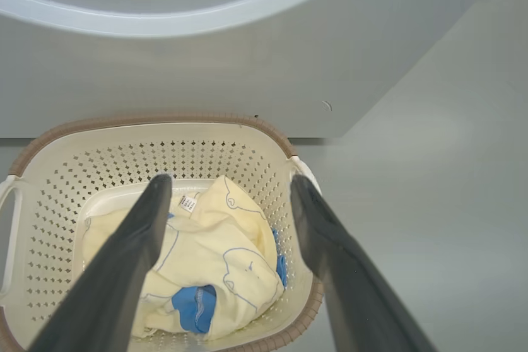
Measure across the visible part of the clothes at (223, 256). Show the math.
Actual span ≈ 16.0 cm
Endpoints: (198, 334), (245, 193)
Span in the image = √((245 - 198)² + (334 - 193)²) = 149 px
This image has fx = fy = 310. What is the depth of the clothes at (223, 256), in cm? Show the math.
Depth = focal length · actual span / span in the image = 310 · 16.0 / 149 = 33.3 cm
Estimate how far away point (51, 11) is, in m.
0.25
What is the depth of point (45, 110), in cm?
35.9
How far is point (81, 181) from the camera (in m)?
0.37
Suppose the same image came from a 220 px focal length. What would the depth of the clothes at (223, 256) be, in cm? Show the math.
Depth = focal length · actual span / span in the image = 220 · 16.0 / 149 = 23.6 cm
